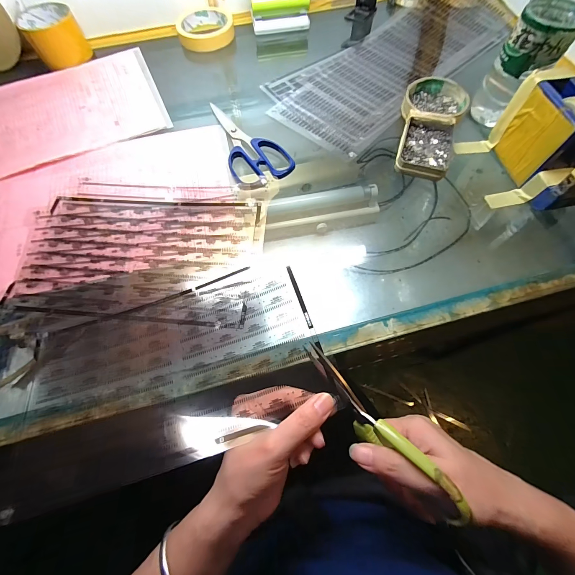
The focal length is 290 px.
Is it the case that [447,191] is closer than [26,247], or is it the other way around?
[26,247]

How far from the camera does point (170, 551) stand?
21.7 centimetres

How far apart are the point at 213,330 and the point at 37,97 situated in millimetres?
485

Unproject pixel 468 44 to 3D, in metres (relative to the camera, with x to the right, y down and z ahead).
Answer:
(0.301, -0.403, 0.476)

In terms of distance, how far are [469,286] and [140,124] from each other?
0.578m

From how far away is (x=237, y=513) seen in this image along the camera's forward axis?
0.207m

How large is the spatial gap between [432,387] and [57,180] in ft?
4.078

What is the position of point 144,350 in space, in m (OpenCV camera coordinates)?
(-0.135, 0.059, 0.271)

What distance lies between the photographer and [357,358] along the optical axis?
40.73 inches

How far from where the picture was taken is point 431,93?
42.3 centimetres

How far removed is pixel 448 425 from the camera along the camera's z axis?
99.3cm

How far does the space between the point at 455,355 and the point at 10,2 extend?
1.382 m

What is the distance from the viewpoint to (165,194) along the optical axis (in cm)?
35.9

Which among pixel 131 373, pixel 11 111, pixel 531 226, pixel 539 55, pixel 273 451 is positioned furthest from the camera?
pixel 531 226

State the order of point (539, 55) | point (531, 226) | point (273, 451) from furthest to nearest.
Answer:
1. point (531, 226)
2. point (539, 55)
3. point (273, 451)

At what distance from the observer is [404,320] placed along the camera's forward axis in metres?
0.291

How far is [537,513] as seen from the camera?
20.5 cm

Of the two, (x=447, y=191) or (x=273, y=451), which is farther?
(x=447, y=191)

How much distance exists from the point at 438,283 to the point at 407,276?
2.23 inches

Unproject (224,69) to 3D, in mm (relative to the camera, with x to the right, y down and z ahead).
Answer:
(-134, -462, 609)

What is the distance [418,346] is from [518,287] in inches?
33.91

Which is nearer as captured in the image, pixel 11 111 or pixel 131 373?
pixel 131 373

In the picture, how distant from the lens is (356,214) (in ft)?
1.696
